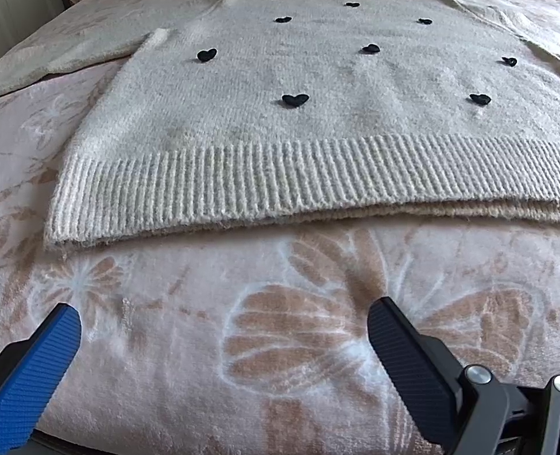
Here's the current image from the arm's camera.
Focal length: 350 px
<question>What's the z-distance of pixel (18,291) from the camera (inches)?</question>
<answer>6.5</answer>
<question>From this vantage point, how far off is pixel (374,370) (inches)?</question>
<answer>5.5</answer>
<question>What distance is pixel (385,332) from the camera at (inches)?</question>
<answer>4.0</answer>
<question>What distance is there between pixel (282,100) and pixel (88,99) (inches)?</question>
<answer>8.0</answer>
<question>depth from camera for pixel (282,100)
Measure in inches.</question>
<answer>10.5</answer>
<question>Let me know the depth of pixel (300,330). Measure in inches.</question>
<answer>6.1</answer>
